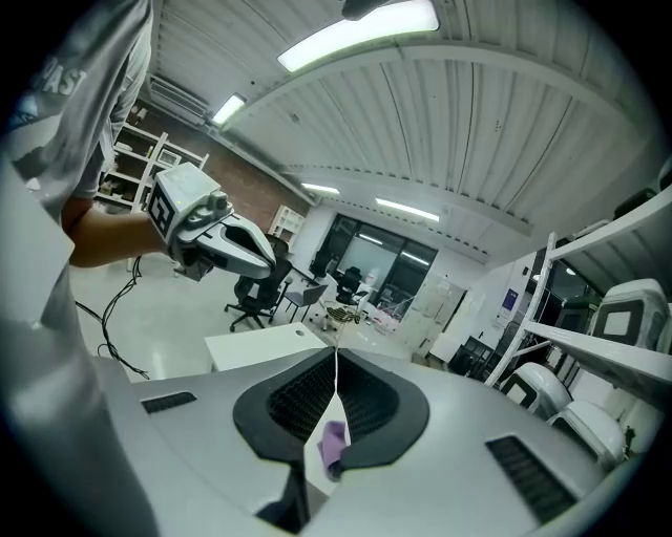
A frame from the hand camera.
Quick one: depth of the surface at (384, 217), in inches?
172.1 inches.

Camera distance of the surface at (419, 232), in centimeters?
387.6 centimeters.

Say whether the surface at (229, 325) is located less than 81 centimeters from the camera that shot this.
No.

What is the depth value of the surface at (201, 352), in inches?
41.7 inches.

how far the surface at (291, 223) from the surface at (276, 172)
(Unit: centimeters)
171.8 centimeters.

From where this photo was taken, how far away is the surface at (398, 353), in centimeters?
289.9 centimeters.

